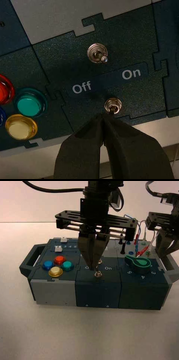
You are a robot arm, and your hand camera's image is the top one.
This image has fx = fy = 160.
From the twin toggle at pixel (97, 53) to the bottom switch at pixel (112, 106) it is 0.053 meters.
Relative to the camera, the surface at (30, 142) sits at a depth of 0.184 meters.
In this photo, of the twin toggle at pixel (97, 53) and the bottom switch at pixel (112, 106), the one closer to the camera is the twin toggle.
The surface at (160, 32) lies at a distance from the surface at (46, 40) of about 0.092 meters.
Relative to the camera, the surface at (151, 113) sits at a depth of 0.164 meters.
